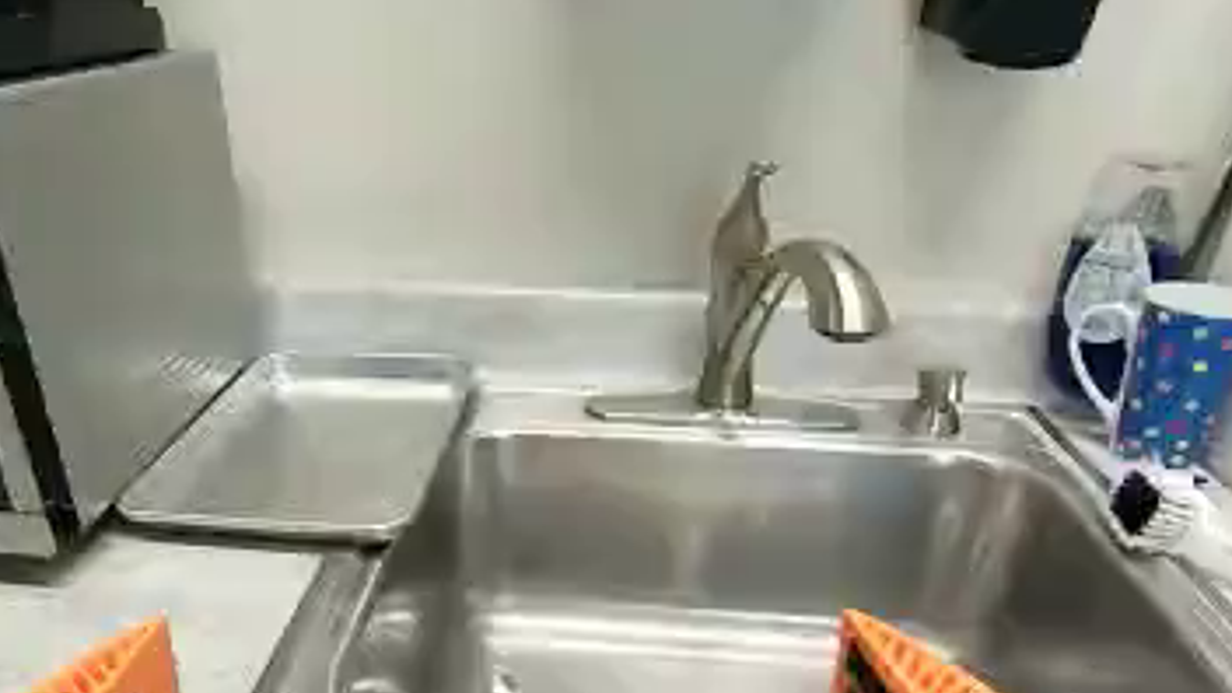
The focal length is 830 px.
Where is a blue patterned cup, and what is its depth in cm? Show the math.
Pixel: (1191, 341)
Opposite edges: (1119, 451), (1189, 283)
Apparent span = √((1189 - 1119)² + (451 - 283)²) = 182 px
Actual span ≈ 13.6 cm
Depth = focal length · actual span / apparent span = 830 · 13.6 / 182 = 62.0 cm
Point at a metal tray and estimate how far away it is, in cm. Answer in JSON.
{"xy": [320, 446], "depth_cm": 68.1}
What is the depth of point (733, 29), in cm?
69.2
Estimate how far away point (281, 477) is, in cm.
63.6
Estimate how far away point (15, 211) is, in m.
0.452
